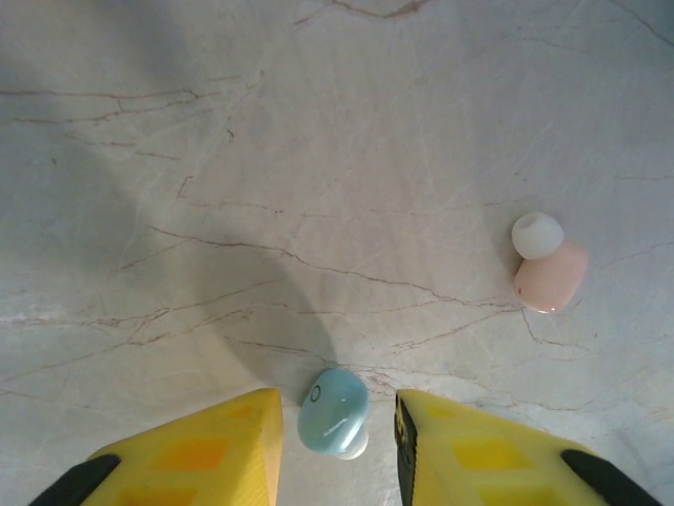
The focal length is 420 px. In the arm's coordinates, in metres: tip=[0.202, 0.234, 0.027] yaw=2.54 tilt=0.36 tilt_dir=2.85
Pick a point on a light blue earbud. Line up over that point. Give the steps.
Light blue earbud: at (333, 411)
Where the gripper would land: (326, 388)
Gap right in the picture ≈ 0.001 m
Gap up in the picture ≈ -0.004 m
Picture right, in the arm's axes = (cos(yaw), sin(yaw)) = (cos(2.54), sin(2.54)) = (-0.824, 0.566)
Picture up, in the arm's axes = (-sin(yaw), cos(yaw)) = (-0.566, -0.824)
Move = gap right × picture right + gap up × picture up = 0.001 × (-0.824, 0.566) + (-0.004) × (-0.566, -0.824) = (0.001, 0.004) m
New position = tip + move = (0.202, 0.234) + (0.001, 0.004) = (0.203, 0.238) m
Distance to move = √(0.001² + 0.004²) = 0.004 m
Already lined up (within 0.02 m)? 0.004 < 0.02, so yes
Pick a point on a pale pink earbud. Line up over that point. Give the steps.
Pale pink earbud: at (550, 276)
Where the gripper would land: (326, 388)
Gap right in the picture ≈ 0.062 m
Gap up in the picture ≈ 0.021 m
Picture right, in the arm's axes = (cos(yaw), sin(yaw)) = (cos(2.54), sin(2.54)) = (-0.824, 0.566)
Picture up, in the arm's axes = (-sin(yaw), cos(yaw)) = (-0.566, -0.824)
Move = gap right × picture right + gap up × picture up = 0.062 × (-0.824, 0.566) + 0.021 × (-0.566, -0.824) = (-0.063, 0.018) m
New position = tip + move = (0.202, 0.234) + (-0.063, 0.018) = (0.139, 0.252) m
Distance to move = √((-0.063)² + 0.018²) = 0.066 m
Already lined up (within 0.02 m)? 0.066 ≥ 0.02, so no
